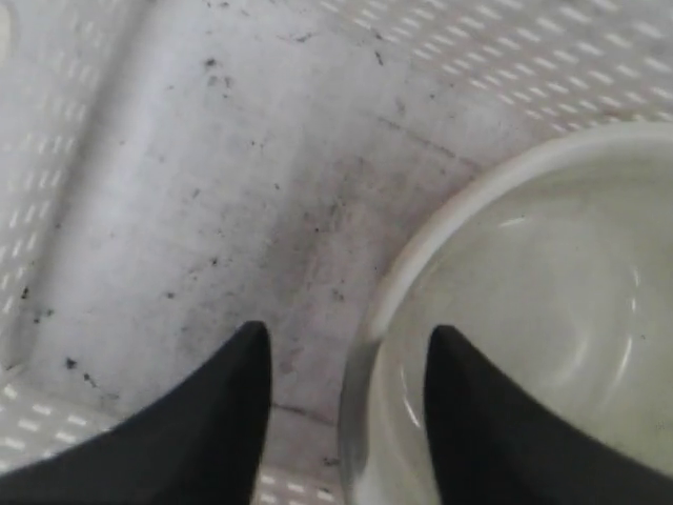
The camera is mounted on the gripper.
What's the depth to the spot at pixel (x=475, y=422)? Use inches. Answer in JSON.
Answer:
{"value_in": 3.3}
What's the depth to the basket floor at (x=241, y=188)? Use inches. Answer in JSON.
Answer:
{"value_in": 5.8}
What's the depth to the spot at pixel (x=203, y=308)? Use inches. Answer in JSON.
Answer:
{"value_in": 5.9}
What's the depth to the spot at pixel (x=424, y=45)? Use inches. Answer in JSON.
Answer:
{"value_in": 5.7}
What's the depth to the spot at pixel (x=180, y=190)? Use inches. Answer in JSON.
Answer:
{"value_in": 5.6}
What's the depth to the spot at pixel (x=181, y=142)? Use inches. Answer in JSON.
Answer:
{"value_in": 5.6}
